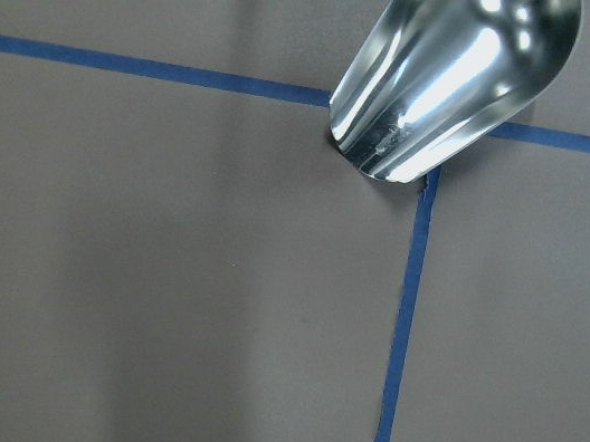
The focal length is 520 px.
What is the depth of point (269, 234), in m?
0.326
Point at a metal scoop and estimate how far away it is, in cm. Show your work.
Pixel: (456, 78)
Edge pixels: (333, 91), (541, 91)
Size in the image = 541 - 333 = 208 px
Actual size ≈ 11.6 cm
Distance from the camera = focal length * actual size / size in the image = 520 * 11.6 / 208 = 29.0 cm
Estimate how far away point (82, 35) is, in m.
0.317
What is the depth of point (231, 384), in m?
0.333
